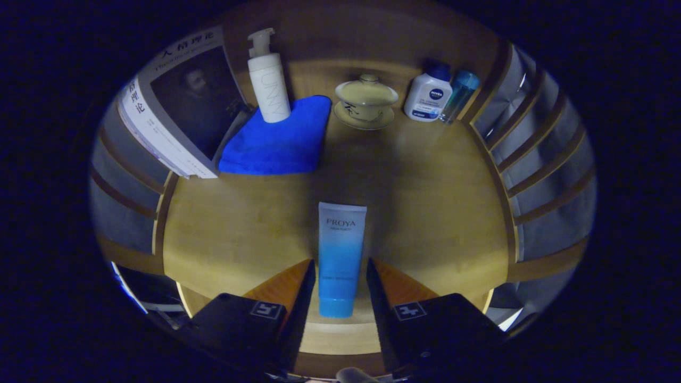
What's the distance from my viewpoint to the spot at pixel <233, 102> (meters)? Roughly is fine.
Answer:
0.20 m
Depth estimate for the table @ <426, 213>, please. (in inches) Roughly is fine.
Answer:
7 in
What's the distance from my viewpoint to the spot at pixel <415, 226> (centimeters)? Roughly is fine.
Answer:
17 cm
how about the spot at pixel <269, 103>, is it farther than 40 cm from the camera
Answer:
nope
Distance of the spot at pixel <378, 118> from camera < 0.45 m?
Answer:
yep
